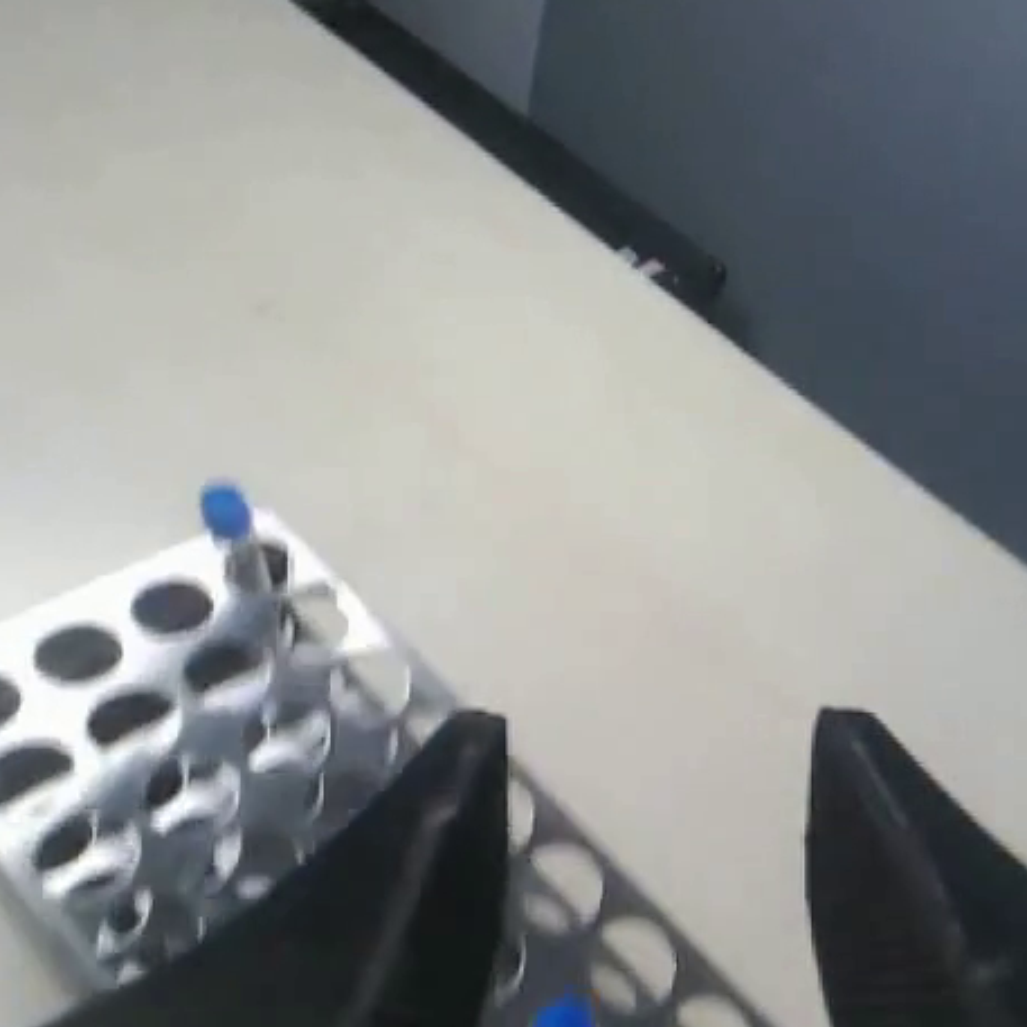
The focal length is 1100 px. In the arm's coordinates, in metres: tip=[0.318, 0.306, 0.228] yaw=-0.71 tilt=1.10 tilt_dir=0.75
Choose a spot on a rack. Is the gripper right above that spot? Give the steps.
Rack: at (158, 740)
Spot straight below the gripper: below the picture
Error right in the picture ~ -0.092 m
Error up in the picture ~ 0.088 m
Picture right, in the arm's axes = (cos(yaw), sin(yaw)) = (cos(-0.71), sin(-0.71)) = (0.758, -0.652)
Picture up, in the arm's axes = (-sin(yaw), cos(yaw)) = (0.652, 0.758)
Move = error right * picture right + error up * picture up = -0.092 * (0.758, -0.652) + 0.088 * (0.652, 0.758) = (-0.012, 0.127) m
Goal = tip + move = (0.318, 0.306) + (-0.012, 0.127) = (0.306, 0.433) m
Length of the move = sqrt((-0.012)**2 + 0.127**2) = 0.128 m
Lined up (within 0.02 m)? 0.128 >= 0.02, so no
